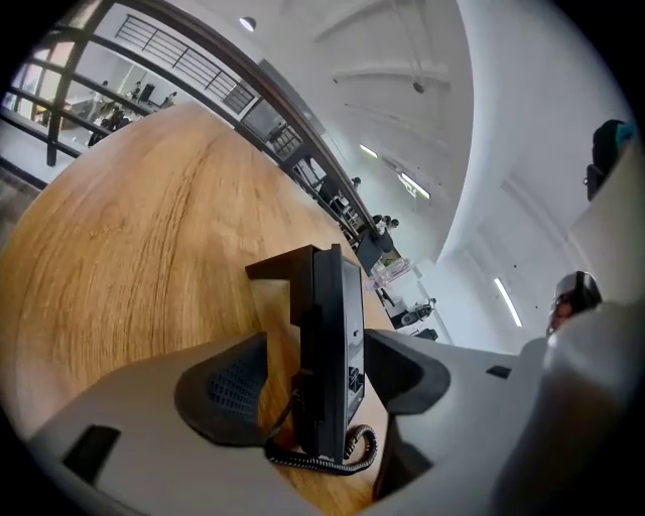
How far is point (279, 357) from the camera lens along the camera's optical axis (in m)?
0.13

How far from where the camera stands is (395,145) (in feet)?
12.71

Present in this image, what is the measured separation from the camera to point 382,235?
1377 mm

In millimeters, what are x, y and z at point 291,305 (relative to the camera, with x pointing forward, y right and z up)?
(115, -23, -37)

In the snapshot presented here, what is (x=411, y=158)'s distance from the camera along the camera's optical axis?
3.66 metres

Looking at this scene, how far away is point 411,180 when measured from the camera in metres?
3.81

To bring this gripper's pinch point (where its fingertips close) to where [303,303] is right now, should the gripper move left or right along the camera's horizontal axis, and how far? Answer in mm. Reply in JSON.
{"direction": "left", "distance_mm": 21}

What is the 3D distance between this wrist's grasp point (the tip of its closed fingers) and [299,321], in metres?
0.03

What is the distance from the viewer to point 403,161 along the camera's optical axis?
4.08m

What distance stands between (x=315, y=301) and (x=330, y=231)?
24.50 inches

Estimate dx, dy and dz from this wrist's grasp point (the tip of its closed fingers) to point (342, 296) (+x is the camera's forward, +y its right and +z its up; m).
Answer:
(-0.010, 0.006, 0.028)

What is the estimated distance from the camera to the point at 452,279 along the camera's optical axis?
373.6cm

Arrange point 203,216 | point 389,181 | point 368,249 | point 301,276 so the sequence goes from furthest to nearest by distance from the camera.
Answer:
1. point 389,181
2. point 368,249
3. point 203,216
4. point 301,276

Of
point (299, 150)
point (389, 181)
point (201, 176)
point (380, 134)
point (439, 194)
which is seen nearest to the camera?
point (201, 176)

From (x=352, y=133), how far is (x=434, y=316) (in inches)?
297.08

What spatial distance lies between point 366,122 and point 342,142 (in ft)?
5.42

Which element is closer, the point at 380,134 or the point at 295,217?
the point at 295,217

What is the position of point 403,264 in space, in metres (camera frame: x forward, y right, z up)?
(0.576, 0.335, -0.023)

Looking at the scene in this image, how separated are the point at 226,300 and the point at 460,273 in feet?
18.16

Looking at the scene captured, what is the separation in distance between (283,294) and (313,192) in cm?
87.8

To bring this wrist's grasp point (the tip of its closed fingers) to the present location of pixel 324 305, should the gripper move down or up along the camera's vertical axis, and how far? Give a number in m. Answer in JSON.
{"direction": "up", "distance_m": 0.020}

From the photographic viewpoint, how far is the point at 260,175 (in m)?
0.37

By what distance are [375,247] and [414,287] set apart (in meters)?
3.83

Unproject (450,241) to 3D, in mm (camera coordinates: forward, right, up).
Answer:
(2737, 2847, 385)

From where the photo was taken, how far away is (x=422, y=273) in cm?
424.9

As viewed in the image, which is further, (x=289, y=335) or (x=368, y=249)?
(x=368, y=249)

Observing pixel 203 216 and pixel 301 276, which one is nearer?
pixel 301 276
